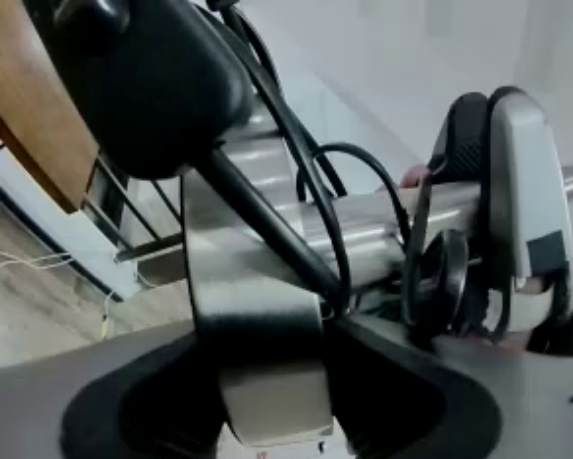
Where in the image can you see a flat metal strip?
(256, 261)

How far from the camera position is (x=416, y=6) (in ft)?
9.781

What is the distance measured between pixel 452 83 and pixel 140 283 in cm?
316.4

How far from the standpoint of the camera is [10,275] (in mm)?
958

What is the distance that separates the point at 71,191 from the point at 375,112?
8.227 feet

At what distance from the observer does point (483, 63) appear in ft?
8.296

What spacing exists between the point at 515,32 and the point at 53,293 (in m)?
4.034

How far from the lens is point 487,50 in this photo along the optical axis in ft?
8.068

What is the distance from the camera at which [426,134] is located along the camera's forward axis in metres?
2.132

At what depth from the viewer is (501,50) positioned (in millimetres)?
2307

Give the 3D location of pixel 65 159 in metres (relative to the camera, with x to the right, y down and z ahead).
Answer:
(-0.422, -0.119, 0.472)

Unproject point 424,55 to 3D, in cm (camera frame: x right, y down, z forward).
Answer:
(160.8, -191.6, 282.0)

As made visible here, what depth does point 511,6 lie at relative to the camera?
1.915m

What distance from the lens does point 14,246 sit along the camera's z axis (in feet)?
3.347

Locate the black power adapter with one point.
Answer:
[118,46]
